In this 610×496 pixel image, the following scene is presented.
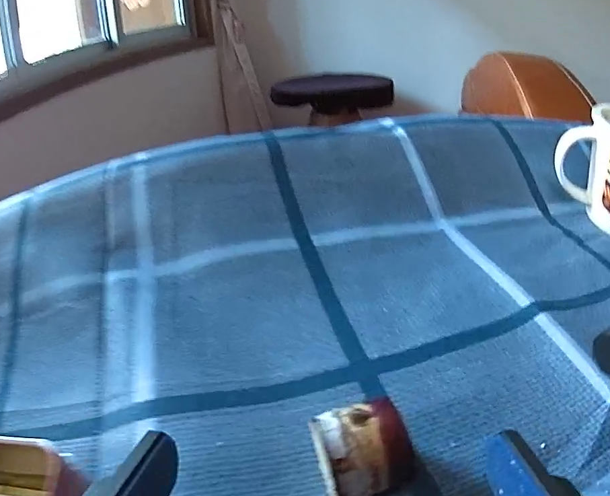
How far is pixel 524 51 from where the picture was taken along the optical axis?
1861 mm

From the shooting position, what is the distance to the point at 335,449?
11.9 cm

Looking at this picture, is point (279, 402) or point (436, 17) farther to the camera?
point (436, 17)

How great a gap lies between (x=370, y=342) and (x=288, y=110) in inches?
86.07

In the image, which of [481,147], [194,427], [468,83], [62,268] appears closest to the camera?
[194,427]

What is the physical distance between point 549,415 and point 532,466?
0.091m

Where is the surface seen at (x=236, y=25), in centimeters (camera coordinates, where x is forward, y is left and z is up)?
(201.6, 38.5, 124.4)

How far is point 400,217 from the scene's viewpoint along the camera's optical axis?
0.287 metres

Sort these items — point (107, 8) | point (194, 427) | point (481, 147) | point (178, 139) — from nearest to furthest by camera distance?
1. point (194, 427)
2. point (481, 147)
3. point (107, 8)
4. point (178, 139)

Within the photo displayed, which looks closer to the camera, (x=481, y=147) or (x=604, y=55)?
(x=481, y=147)

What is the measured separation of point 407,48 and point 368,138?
6.932ft

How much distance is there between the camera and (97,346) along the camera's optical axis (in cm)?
20.3

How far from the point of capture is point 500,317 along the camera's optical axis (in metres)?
0.203

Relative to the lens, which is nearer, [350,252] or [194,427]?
[194,427]

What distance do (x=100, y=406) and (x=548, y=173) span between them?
379mm

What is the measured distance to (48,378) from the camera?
0.623 ft

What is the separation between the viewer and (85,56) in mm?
1293

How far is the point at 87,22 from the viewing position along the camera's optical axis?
130.2cm

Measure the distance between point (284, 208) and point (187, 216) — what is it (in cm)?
6.6

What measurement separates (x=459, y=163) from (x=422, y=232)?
0.082m

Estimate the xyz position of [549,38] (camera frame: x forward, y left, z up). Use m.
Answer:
(1.767, -1.289, 1.234)

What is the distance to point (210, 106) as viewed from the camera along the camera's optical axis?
209.1 centimetres

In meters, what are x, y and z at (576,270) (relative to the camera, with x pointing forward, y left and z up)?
(0.238, -0.185, -0.008)
